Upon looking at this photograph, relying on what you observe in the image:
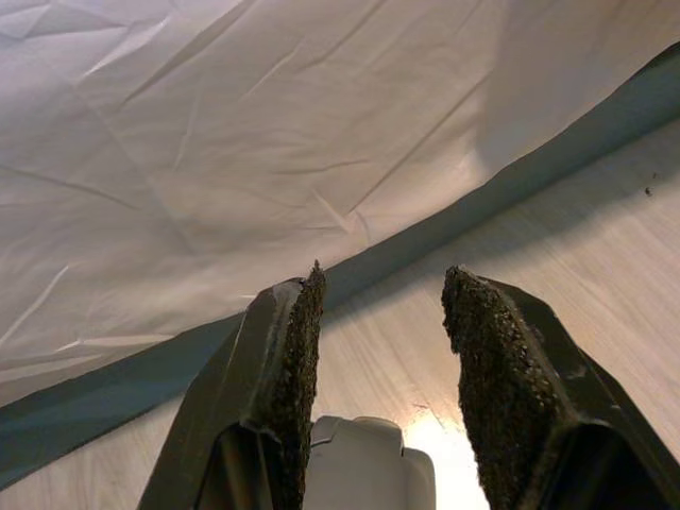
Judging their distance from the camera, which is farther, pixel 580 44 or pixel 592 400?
pixel 580 44

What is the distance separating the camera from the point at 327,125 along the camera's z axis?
9.86 inches

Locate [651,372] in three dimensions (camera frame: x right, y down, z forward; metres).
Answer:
(0.353, 0.137, 0.487)

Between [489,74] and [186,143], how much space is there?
0.20 m

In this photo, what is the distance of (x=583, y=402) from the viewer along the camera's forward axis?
60 millimetres

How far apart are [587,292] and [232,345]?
1.846ft

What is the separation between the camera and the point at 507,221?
57.9 centimetres

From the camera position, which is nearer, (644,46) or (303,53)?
(303,53)

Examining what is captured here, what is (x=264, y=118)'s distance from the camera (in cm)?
22.8

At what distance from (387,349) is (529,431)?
1.524ft

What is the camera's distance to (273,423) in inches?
2.51

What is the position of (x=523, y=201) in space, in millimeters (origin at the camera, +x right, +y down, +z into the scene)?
(251, -68, 591)

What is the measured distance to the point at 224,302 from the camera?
32.0cm

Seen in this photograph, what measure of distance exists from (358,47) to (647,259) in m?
0.51

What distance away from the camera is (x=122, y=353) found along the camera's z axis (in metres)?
0.32

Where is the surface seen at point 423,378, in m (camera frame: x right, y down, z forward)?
(0.097, 0.149, 0.503)

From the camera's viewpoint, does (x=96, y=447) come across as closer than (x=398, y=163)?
No

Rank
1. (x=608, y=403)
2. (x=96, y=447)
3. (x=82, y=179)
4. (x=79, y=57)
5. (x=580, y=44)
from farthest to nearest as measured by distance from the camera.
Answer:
(x=96, y=447) > (x=580, y=44) > (x=82, y=179) > (x=79, y=57) > (x=608, y=403)

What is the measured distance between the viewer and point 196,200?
0.25 metres

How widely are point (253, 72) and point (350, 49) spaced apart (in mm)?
53

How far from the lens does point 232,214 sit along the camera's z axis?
0.27 meters

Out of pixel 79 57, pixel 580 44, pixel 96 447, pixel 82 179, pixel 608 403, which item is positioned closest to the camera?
pixel 608 403

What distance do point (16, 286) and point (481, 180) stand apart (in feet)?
1.08
